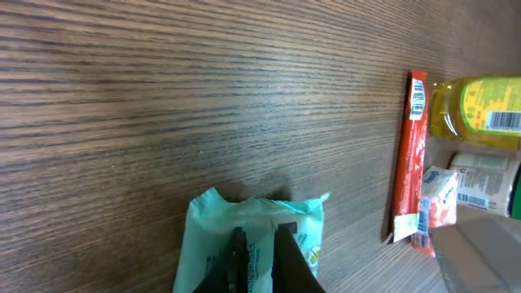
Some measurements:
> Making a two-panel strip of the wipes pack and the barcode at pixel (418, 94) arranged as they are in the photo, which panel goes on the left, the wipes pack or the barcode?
the wipes pack
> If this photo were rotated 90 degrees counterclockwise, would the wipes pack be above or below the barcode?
below
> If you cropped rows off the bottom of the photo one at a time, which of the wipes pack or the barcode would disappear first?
the wipes pack
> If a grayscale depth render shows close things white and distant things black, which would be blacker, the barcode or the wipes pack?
the barcode
